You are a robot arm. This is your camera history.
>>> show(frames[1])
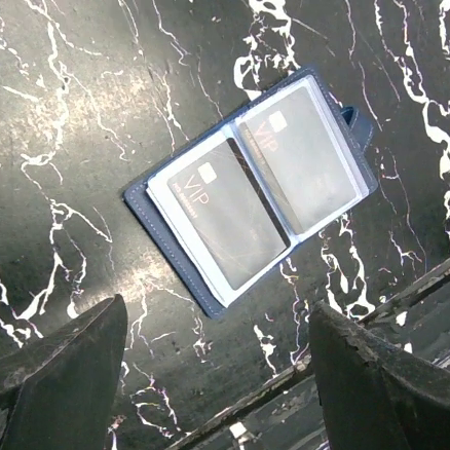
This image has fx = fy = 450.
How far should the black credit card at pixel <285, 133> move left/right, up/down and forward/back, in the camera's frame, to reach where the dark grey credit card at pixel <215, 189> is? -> Left: 4.6 centimeters, down: 3.9 centimeters and back: 1.3 centimeters
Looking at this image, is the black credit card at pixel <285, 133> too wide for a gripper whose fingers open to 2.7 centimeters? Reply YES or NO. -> YES
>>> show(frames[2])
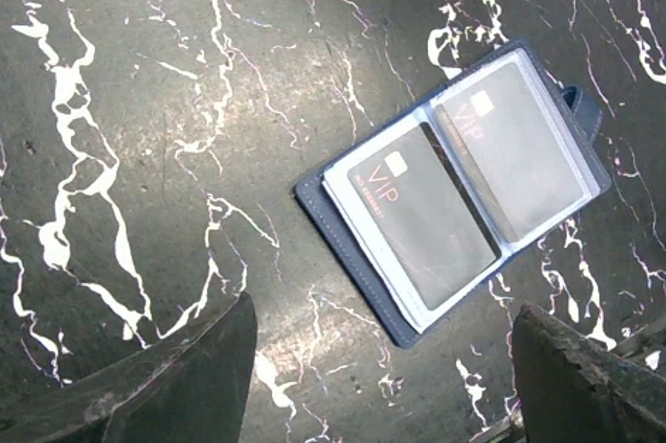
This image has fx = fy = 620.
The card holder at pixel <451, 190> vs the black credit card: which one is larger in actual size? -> The card holder
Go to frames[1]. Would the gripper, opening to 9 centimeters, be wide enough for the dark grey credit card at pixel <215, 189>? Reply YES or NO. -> YES
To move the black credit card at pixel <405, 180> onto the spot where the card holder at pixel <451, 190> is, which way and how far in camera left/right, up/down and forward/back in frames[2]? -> Right: 2.4 centimeters, down: 0.4 centimeters and forward: 1.0 centimeters
